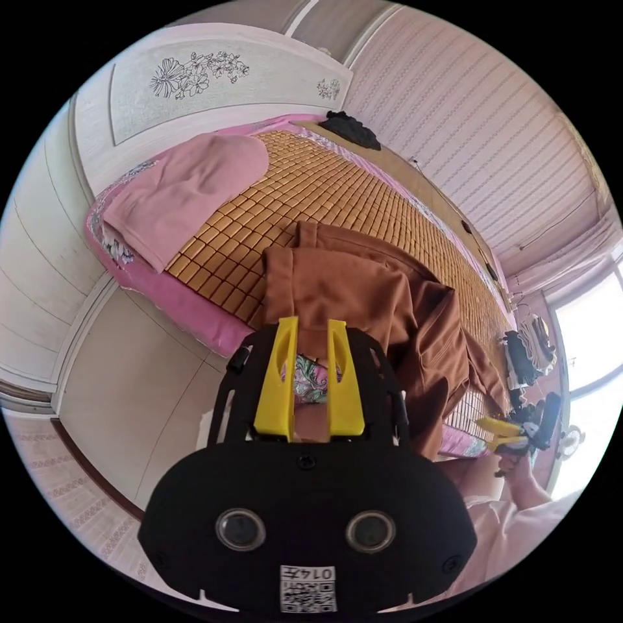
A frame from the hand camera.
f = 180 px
Q1. Between the surface at (235, 188) and the surface at (386, 178), what's the distance?
A1. Approx. 85.6 centimetres

Q2. If I'm looking through this camera, how far away is the surface at (386, 178)?
A2. Approx. 74.8 centimetres

Q3. How much distance separates the camera from the surface at (156, 246)?
A3. Approx. 21.2 centimetres

Q4. Need depth of the surface at (184, 363) from the camera.
A4. Approx. 64.4 centimetres

Q5. Say how much deeper the surface at (213, 361) sits than the surface at (351, 232).
A5. Approx. 30.2 centimetres

Q6. depth from camera for the surface at (258, 193)
A6. Approx. 37.8 centimetres

